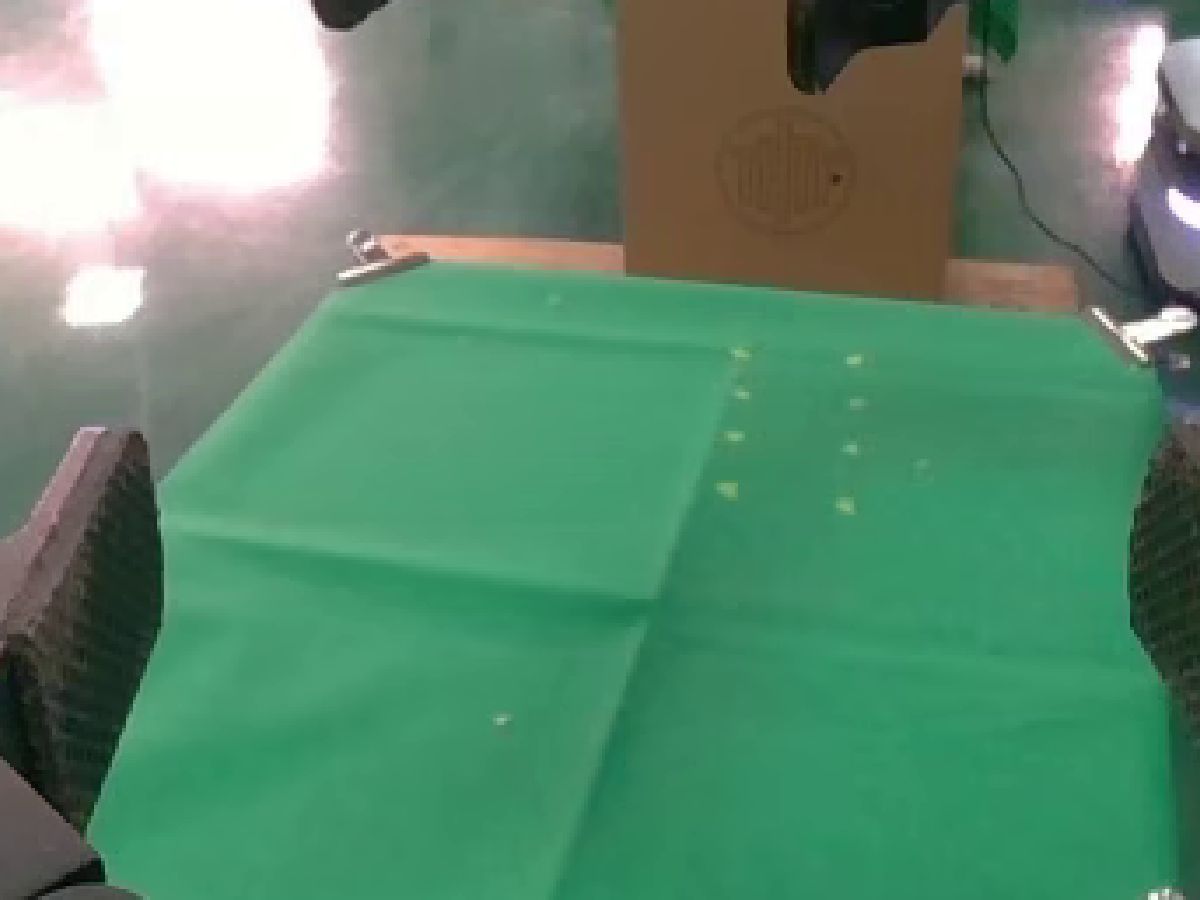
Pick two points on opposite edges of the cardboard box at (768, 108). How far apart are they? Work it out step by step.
Physical size ~ 39.3 cm
Opposite edges: (621, 97), (960, 123)
Apparent size = sqrt((960 - 621)**2 + (123 - 97)**2) = 340 px
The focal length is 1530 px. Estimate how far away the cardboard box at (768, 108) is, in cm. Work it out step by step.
Distance from the camera = focal length * physical size / apparent size = 1530 * 39.3 / 340 = 176.8 cm
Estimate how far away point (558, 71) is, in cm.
358.5
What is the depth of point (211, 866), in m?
0.705
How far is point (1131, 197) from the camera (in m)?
2.469
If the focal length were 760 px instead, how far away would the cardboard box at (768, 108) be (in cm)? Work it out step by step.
Distance from the camera = focal length * physical size / apparent size = 760 * 39.3 / 340 = 87.8 cm
